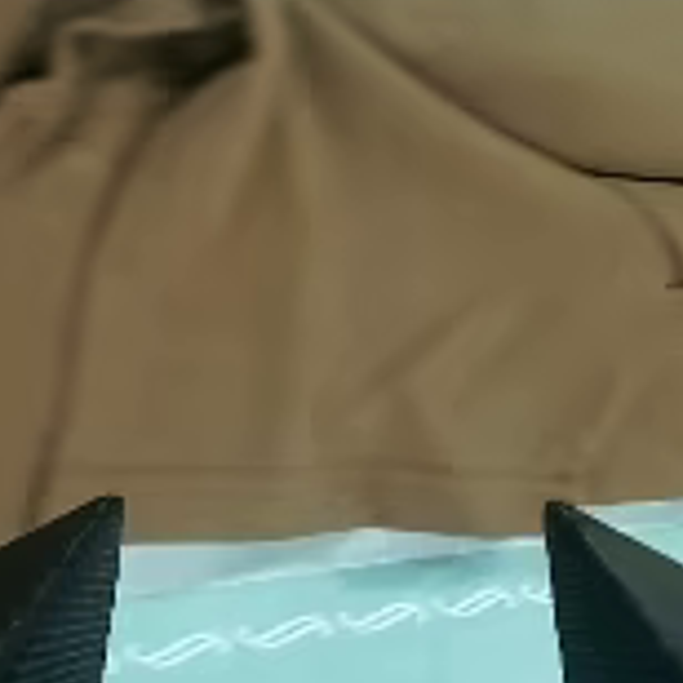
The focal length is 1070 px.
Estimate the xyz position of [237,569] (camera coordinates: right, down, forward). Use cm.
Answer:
(-3.2, 7.0, 32.4)

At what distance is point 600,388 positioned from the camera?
1.217 feet

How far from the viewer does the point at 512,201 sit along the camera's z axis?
0.347 metres

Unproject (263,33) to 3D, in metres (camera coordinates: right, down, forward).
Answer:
(-0.022, -0.087, 0.304)

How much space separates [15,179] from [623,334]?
0.209 m

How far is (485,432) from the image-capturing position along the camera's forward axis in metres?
0.354

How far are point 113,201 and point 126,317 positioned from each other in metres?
0.032

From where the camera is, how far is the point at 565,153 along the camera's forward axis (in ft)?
1.171

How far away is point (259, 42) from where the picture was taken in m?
0.304

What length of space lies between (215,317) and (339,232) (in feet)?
0.153

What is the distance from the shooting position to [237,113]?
11.98 inches

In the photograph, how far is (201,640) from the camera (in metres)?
0.323

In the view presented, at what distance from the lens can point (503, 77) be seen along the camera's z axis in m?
0.337

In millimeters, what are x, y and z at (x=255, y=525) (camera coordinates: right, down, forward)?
(-26, 56, 324)

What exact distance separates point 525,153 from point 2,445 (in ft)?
0.611

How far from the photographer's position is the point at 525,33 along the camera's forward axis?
0.336m

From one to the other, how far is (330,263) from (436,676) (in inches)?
5.75

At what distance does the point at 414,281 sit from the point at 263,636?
12.1 cm
